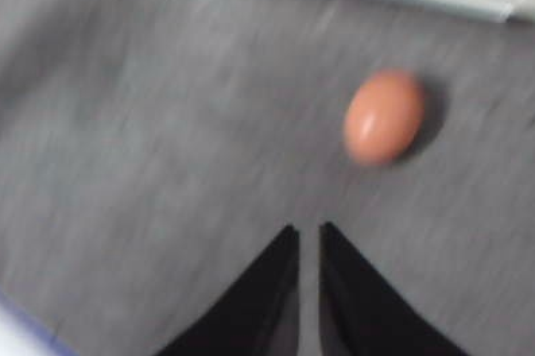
**Question:** Am I, at my fingertips, closer than 40 cm to the egg @ (384, 117)?
**Answer:** yes

